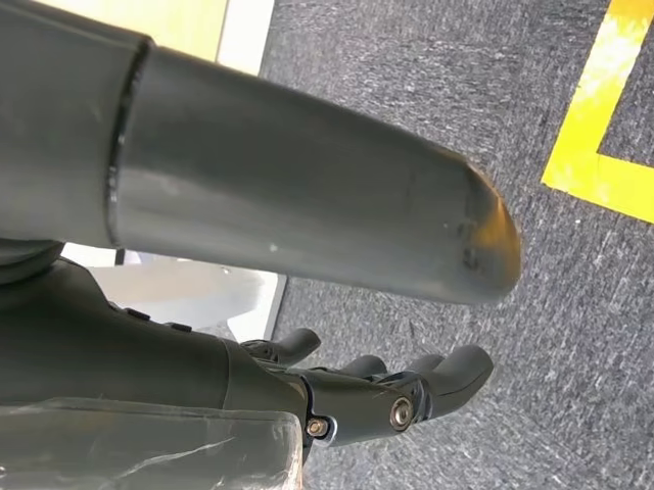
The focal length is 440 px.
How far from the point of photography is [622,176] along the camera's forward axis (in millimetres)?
512

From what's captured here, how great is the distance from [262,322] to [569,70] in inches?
36.76

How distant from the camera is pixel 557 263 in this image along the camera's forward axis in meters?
0.58

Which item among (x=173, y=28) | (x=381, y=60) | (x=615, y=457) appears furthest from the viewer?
(x=173, y=28)

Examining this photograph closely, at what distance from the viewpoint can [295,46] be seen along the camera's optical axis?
1.23m

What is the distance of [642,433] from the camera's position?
0.48 m

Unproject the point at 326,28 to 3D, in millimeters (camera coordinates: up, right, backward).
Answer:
(536, 1, -1093)

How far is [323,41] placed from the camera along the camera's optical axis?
110.3cm

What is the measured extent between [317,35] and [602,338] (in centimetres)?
96.4

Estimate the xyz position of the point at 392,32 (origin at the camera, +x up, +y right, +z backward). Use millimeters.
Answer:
(433, 135, -887)

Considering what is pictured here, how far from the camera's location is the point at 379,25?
3.023 feet

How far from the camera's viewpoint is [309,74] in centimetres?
116.5

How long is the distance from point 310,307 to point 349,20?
688 mm

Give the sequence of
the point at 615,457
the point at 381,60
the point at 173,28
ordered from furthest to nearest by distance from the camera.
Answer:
the point at 173,28
the point at 381,60
the point at 615,457

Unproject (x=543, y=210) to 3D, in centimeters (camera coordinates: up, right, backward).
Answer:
(4.9, 30.7, -60.0)

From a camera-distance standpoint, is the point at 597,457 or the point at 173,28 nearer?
the point at 597,457

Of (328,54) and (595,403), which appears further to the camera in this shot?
(328,54)

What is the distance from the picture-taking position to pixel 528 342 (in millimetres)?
610

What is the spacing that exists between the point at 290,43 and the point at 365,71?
0.39 m

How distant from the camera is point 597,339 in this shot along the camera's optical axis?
1.735 feet

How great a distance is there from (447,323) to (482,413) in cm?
15.5

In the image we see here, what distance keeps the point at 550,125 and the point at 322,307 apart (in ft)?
2.16

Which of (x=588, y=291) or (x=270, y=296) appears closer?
(x=588, y=291)
